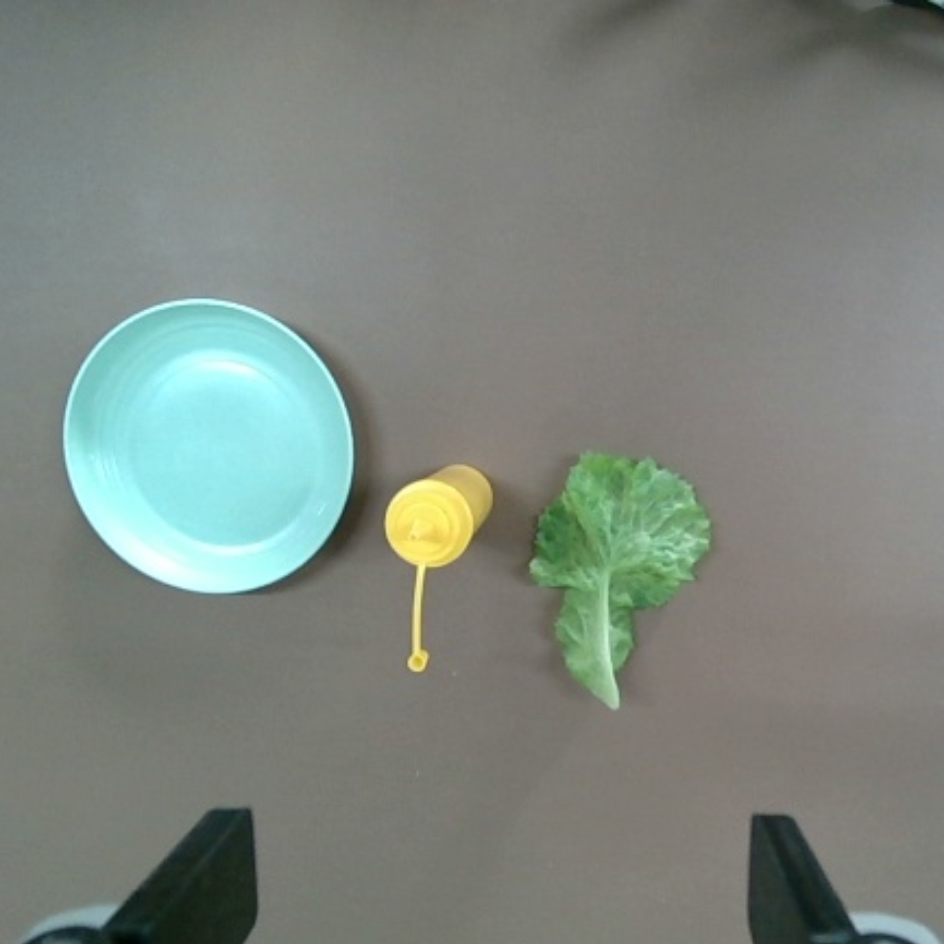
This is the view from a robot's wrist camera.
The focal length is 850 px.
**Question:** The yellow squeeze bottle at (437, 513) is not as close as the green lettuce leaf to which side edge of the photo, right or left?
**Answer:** Right

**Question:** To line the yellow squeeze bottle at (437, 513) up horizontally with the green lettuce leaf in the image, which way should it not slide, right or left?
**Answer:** Left

